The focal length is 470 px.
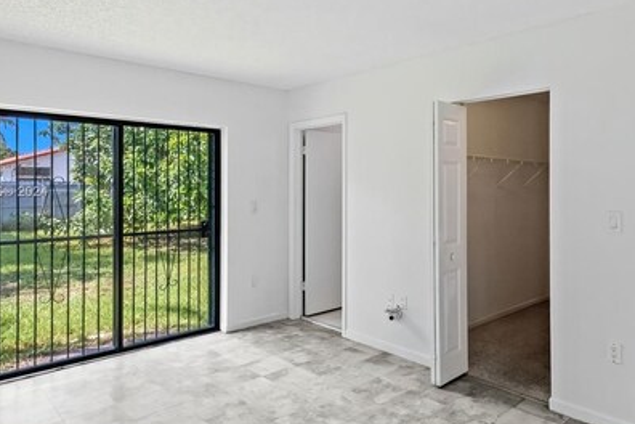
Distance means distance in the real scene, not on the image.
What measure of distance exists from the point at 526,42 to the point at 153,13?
2.48m

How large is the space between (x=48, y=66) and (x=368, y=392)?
11.4ft

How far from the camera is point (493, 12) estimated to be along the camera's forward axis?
2.79 m

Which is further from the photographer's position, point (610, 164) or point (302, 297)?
point (302, 297)

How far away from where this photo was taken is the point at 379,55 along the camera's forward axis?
150 inches

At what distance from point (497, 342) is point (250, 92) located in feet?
11.5

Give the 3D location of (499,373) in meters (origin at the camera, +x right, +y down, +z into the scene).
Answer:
(1.44, 1.26, 3.59)

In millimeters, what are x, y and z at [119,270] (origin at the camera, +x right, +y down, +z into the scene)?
(-1744, 513, 4344)

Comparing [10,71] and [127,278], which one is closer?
[10,71]

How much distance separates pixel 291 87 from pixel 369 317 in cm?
259

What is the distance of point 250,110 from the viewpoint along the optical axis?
497cm

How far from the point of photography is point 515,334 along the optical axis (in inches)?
176

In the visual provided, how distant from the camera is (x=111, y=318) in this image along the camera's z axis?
437cm

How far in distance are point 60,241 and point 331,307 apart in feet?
9.48

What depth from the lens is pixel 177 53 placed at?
3.87 metres

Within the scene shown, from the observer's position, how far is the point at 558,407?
294cm

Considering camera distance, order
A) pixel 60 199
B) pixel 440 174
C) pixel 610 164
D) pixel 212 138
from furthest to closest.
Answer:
pixel 212 138 > pixel 60 199 > pixel 440 174 > pixel 610 164

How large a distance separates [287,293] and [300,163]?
4.84 ft

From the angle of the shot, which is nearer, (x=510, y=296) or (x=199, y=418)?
(x=199, y=418)

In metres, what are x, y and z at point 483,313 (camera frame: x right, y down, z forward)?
(1.78, 1.08, 4.88)

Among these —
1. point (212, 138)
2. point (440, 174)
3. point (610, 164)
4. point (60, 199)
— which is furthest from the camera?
point (212, 138)

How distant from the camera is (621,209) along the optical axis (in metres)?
2.64

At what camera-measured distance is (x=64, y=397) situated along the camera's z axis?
137 inches
